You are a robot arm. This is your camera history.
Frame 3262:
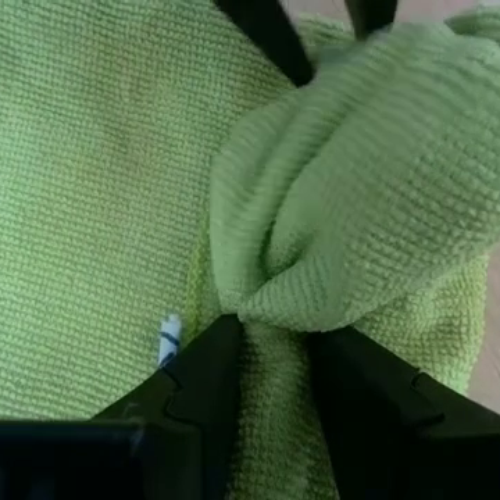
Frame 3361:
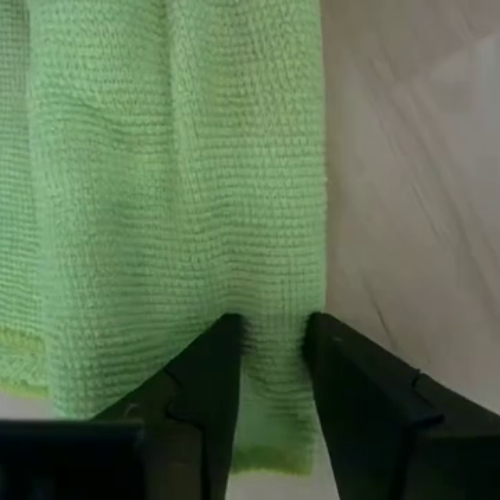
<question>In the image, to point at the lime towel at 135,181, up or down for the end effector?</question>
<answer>up</answer>
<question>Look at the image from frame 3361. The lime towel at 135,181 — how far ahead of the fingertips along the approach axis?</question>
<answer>approximately 1.2 cm</answer>
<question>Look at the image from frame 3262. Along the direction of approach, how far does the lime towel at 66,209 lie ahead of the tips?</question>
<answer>approximately 2.1 cm</answer>
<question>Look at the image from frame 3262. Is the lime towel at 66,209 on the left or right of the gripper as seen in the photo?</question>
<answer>left</answer>
